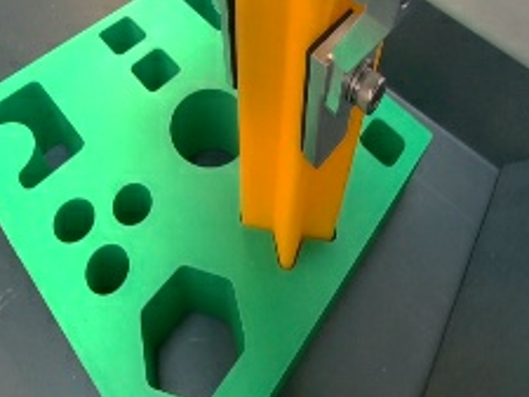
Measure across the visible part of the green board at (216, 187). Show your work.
True span ≈ 22.8 cm
Edges: (111, 15), (309, 337)
Apparent span = √((309 - 111)² + (337 - 15)²) = 378 px
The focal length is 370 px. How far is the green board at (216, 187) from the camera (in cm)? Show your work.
Distance = focal length × true span / apparent span = 370 × 22.8 / 378 = 22.3 cm
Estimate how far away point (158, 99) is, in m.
0.245
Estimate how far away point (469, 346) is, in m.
0.217
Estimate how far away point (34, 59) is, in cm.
32.1
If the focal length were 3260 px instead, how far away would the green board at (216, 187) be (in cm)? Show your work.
Distance = focal length × true span / apparent span = 3260 × 22.8 / 378 = 196.6 cm
